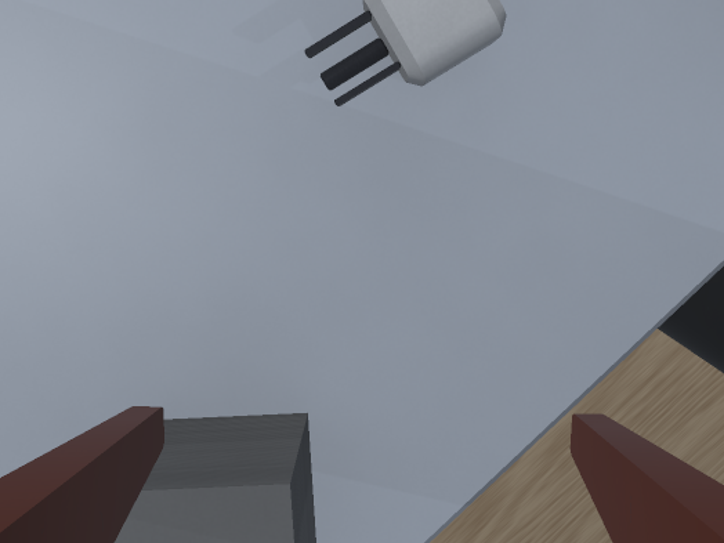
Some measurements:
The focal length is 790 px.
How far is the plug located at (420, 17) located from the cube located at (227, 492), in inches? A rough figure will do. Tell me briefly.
Roughly 4 inches.

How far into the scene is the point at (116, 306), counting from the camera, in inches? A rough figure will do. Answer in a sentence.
I'd say 8 inches.

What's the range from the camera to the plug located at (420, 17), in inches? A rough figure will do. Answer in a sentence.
The camera is 7 inches from the plug located at (420, 17).

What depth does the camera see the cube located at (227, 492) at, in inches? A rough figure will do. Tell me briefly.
Around 7 inches.

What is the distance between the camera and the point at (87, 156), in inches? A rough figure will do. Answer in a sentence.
The point at (87, 156) sits about 8 inches away.

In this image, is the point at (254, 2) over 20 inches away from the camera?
No.

